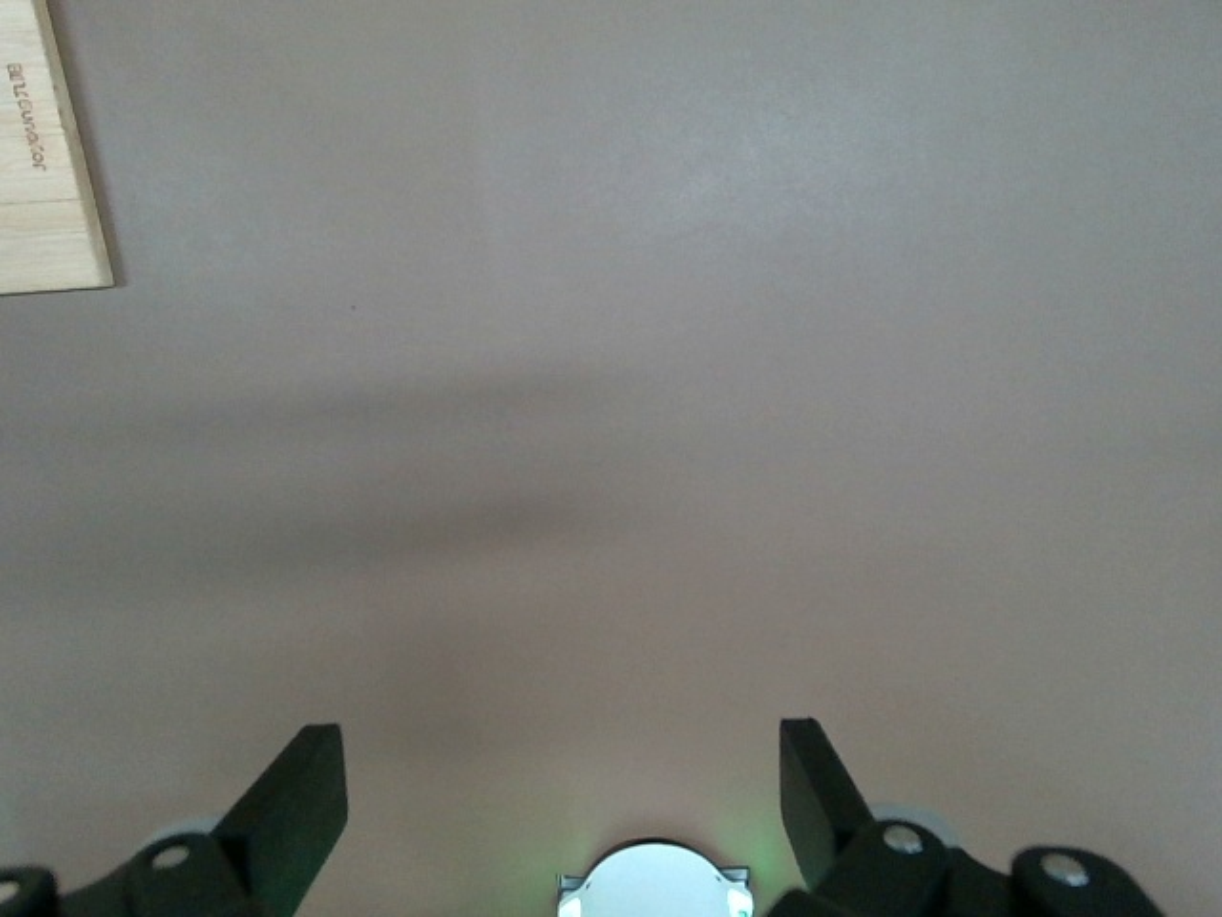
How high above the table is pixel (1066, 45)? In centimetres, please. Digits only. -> 0.0
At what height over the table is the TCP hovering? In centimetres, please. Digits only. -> 44.8
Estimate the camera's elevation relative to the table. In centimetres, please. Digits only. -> 59.1
